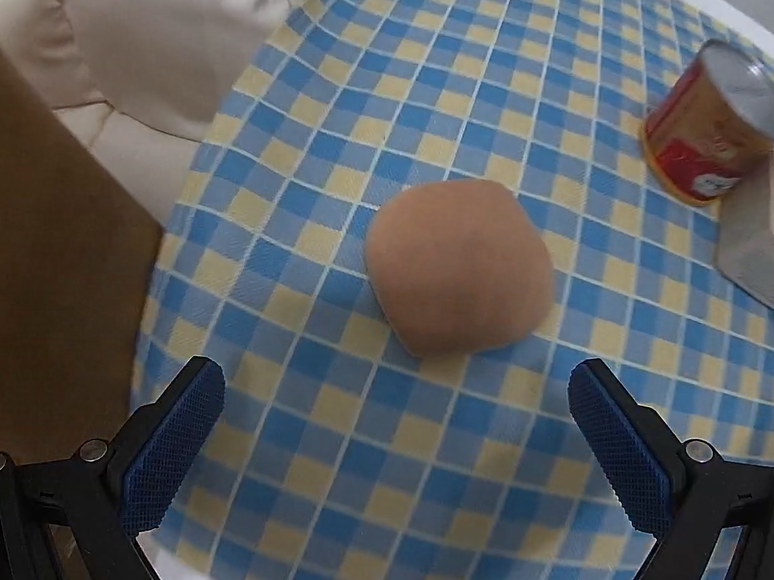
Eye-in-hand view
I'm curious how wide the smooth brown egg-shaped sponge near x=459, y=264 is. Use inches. It's about 2.4 in across.
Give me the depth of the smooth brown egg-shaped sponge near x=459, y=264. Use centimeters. Approximately 13.1 cm.
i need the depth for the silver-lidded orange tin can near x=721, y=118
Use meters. Depth: 0.115 m.
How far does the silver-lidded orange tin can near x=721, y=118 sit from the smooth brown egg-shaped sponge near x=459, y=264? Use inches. Just about 4.6 in.
